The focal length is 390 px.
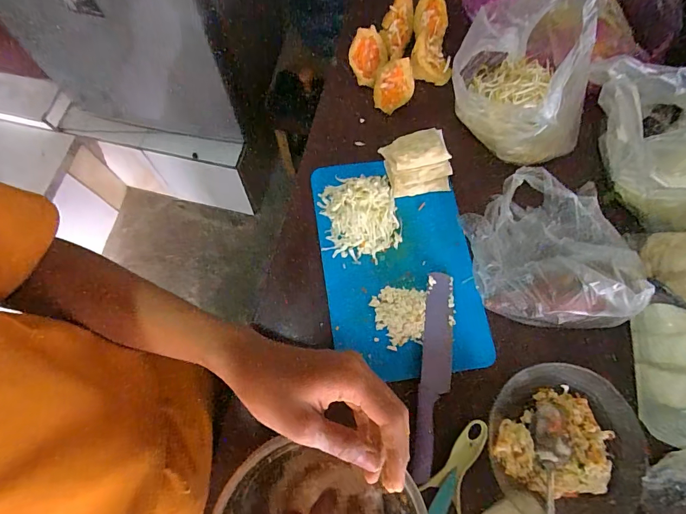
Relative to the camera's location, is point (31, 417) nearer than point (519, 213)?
Yes

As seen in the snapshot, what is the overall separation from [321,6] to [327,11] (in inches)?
0.64

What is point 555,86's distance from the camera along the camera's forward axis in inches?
16.68

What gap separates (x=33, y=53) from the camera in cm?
103.7

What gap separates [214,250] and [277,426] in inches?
53.81

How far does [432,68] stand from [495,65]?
9.6 cm

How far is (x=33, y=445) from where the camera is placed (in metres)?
0.215

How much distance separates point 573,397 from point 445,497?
17.8 cm

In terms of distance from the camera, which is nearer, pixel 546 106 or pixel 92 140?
pixel 546 106

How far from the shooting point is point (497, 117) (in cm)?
50.9

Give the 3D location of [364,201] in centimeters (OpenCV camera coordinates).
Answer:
(2.8, -7.1, 49.0)

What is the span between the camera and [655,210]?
1.640ft

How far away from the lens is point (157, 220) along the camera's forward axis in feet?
4.934

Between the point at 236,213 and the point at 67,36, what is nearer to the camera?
the point at 67,36

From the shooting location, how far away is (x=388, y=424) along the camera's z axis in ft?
0.877

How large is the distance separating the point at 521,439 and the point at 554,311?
14.2cm

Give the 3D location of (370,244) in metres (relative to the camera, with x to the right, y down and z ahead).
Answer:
(0.035, -0.015, 0.494)

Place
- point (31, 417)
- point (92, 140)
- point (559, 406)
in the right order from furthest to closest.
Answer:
point (92, 140) → point (559, 406) → point (31, 417)

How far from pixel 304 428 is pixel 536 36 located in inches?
21.61

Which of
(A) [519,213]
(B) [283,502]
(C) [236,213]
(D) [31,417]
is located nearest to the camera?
(D) [31,417]

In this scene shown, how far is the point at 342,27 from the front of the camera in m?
0.908

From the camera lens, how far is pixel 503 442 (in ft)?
1.335

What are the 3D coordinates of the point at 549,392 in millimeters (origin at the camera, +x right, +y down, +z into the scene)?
(233, 153, 440)
